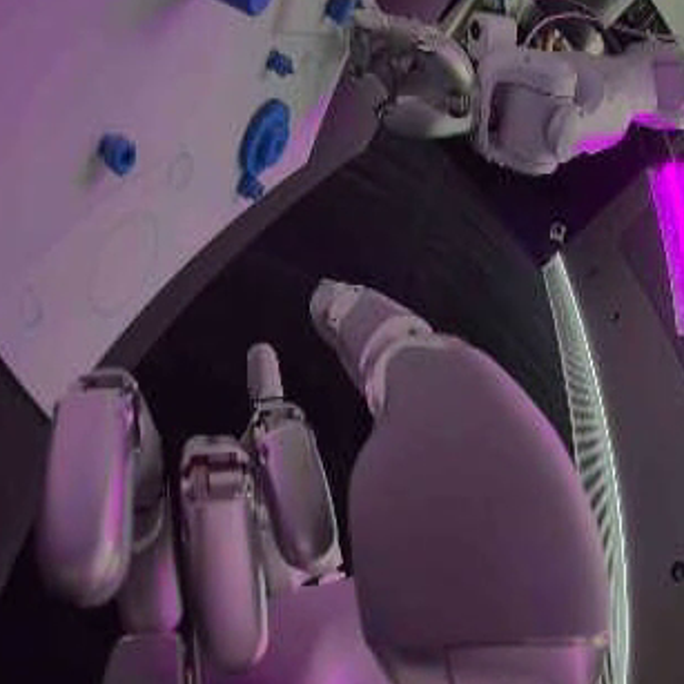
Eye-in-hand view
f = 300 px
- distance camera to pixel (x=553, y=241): 2731mm
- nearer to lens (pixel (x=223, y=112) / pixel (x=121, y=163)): pixel (x=121, y=163)
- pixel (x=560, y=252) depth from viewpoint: 2753mm
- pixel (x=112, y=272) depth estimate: 171mm
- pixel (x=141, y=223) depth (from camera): 178mm
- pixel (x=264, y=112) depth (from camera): 232mm
